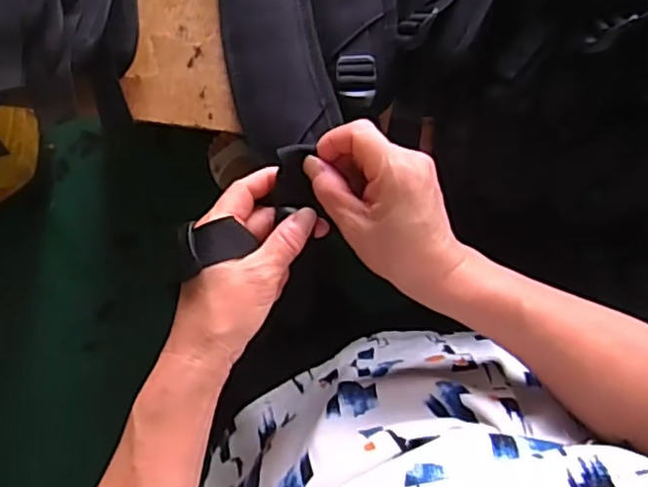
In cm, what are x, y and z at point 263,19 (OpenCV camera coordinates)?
(-4.6, -17.1, 45.1)

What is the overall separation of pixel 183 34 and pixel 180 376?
26.0 centimetres

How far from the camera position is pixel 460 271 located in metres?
0.379

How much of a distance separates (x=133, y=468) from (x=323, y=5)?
1.104 feet

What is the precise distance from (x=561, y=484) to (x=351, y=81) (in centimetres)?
28.0

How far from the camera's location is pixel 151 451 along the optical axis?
36.4 centimetres

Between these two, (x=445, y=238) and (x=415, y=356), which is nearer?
(x=445, y=238)

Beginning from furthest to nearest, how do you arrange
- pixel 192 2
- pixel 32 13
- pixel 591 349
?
pixel 192 2, pixel 32 13, pixel 591 349

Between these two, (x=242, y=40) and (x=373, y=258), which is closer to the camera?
(x=373, y=258)

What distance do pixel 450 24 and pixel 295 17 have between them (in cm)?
11.3

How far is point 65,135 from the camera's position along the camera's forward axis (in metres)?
1.123

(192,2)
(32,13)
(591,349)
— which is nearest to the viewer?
(591,349)

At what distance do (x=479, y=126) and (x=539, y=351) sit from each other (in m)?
0.162

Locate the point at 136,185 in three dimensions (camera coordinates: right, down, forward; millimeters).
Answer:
(-347, -112, 1136)

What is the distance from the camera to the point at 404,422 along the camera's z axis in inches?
15.61

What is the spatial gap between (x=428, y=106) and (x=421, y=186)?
11.2 cm

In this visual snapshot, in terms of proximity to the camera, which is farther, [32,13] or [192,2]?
[192,2]

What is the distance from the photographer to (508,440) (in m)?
0.347

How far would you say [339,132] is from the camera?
373 millimetres

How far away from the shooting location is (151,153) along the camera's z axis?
3.688 ft

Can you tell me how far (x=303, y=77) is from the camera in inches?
17.25

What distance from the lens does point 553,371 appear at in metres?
0.385

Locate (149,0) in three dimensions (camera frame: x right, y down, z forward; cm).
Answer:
(-13.9, -19.4, 46.6)
